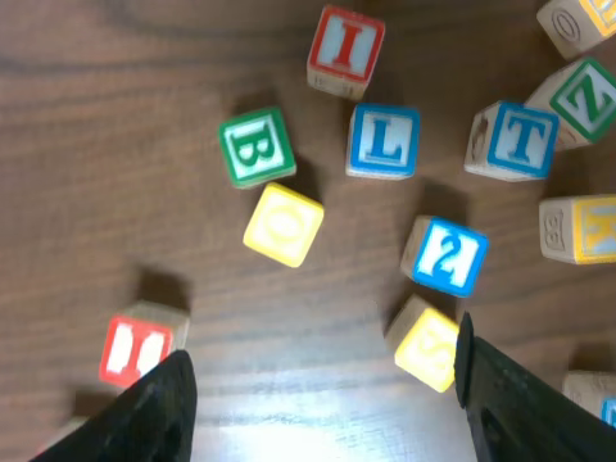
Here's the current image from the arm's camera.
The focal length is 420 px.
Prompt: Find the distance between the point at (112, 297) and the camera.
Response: Approx. 22.8 cm.

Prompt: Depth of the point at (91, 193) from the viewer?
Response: Approx. 22.4 cm.

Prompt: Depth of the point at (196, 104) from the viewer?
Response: Approx. 22.2 cm.

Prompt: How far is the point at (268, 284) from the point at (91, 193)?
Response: Approx. 10.6 cm.

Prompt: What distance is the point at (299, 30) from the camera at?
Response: Approx. 21.9 cm.

